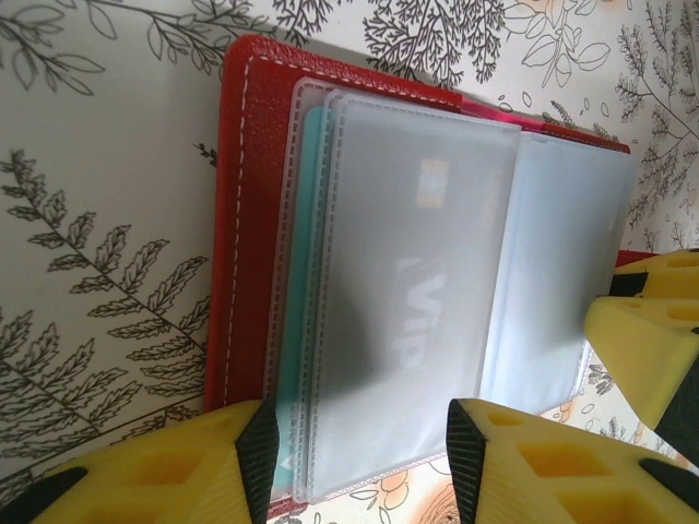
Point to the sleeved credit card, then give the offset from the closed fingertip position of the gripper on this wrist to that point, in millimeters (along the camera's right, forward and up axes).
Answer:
(421,295), offset (15, 11, 26)

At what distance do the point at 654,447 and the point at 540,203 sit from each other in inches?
9.23

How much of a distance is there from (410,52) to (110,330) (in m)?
0.089

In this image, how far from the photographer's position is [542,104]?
13.4 centimetres

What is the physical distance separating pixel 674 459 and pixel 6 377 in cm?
35.9

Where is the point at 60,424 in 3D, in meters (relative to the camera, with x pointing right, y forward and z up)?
(-0.052, 0.075, -0.029)

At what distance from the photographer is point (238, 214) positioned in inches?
3.10

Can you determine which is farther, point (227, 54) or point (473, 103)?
point (473, 103)

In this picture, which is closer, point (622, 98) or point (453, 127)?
point (453, 127)

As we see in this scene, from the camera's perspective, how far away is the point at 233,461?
0.067 metres

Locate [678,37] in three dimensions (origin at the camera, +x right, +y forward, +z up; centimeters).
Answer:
(13.6, 17.6, 9.4)

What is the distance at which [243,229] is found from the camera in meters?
0.080

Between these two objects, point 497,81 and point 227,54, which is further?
point 497,81

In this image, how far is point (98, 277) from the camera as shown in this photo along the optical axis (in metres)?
0.074

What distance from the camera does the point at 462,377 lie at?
122 millimetres

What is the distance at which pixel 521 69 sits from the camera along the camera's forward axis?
125mm

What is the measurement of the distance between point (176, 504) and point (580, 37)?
0.546ft

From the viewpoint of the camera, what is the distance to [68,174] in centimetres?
6.9
